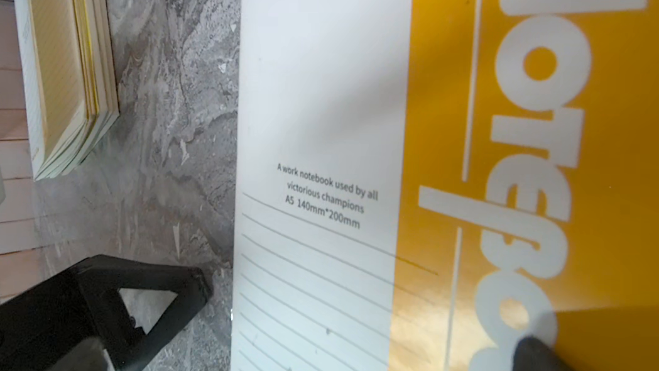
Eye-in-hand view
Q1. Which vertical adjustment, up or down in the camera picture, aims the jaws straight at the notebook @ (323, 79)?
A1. up

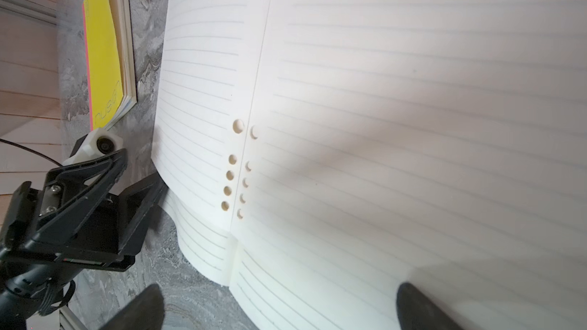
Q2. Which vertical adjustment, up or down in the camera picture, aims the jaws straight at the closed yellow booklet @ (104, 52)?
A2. up

